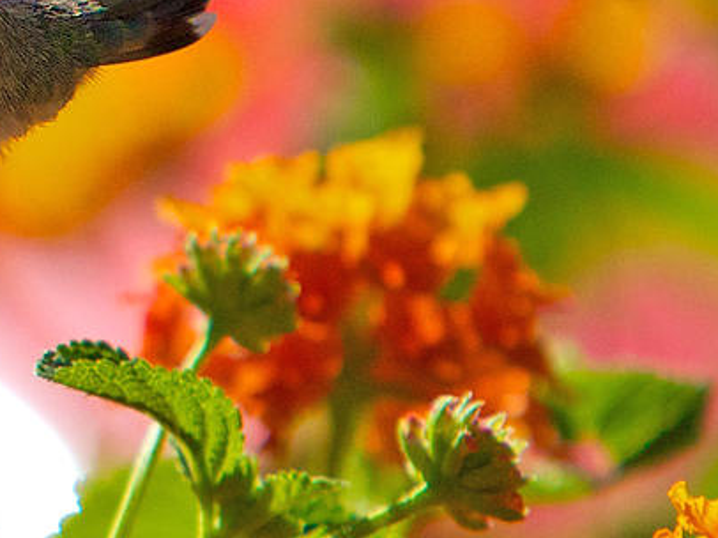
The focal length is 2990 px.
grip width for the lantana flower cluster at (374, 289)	0.032 m
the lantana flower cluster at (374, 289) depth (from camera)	0.246 m
